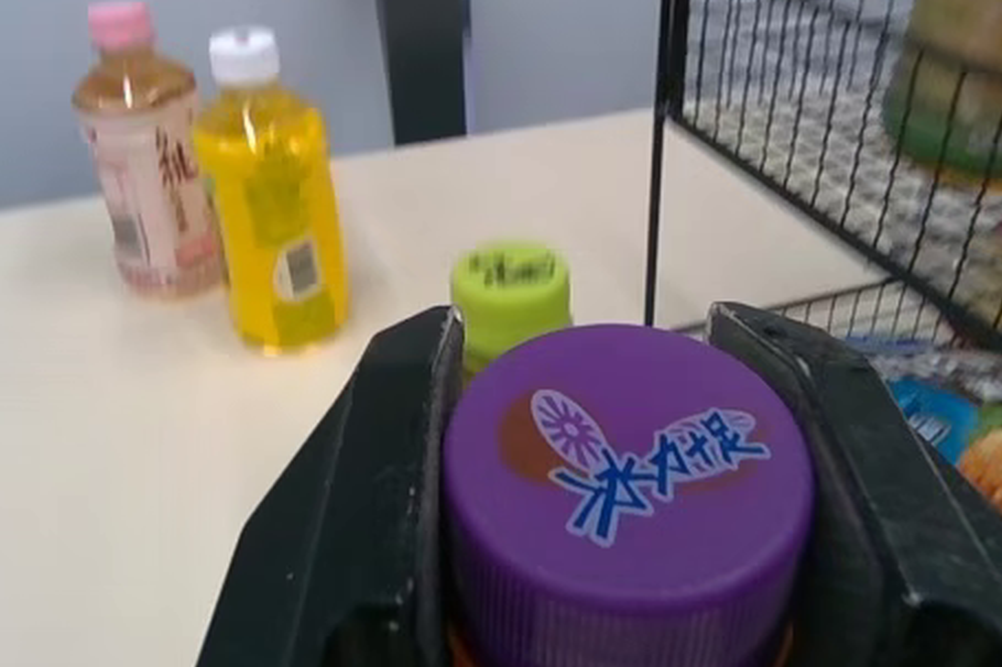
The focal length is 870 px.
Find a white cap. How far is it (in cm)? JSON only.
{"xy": [243, 56], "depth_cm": 36.9}
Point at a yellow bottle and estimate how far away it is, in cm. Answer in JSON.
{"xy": [258, 139], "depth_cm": 37.7}
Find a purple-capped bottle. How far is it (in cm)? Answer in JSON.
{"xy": [630, 480], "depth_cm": 6.7}
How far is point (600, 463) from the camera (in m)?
0.07
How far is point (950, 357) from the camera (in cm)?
29.7
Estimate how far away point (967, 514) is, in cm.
6.0
